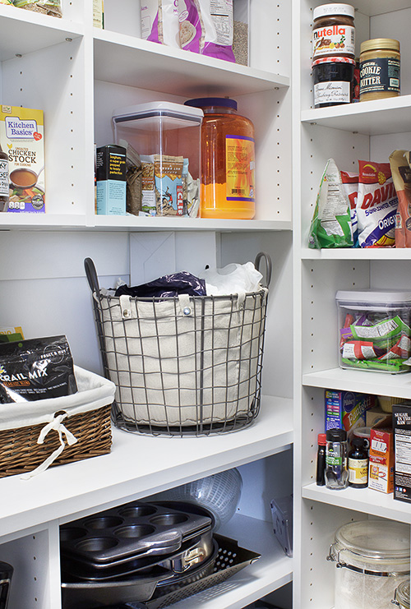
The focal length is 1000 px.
Please compute the straight-line distance between the muffin tin at column 136, row 541 and the wire basket at column 182, row 358. 0.35 meters
Looking at this photo, what's the depth of the point at column 305, row 365? 2.00 meters
Can you tell how far the dried goods bag at column 331, row 212 is from the camera? 1.98 meters
